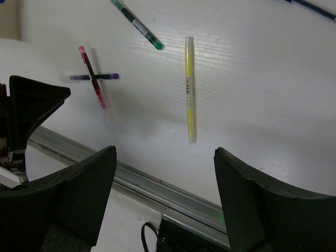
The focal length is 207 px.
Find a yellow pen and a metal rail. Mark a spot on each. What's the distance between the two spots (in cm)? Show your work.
Yellow pen: at (189, 86), depth ≈ 29.4 cm
Metal rail: at (158, 184), depth ≈ 37.3 cm
Offset across the image ≈ 16.9 cm
Depth offset = 37.3 - 29.4 = 7.9 cm
Straight-line distance = √(offset across the image² + depth offset²) = √(16.9² + 7.9²) = 18.7 cm
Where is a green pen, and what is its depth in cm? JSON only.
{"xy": [137, 25], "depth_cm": 30.4}
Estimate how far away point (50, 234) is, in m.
0.07
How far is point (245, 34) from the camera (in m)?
0.25
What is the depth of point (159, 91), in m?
0.33
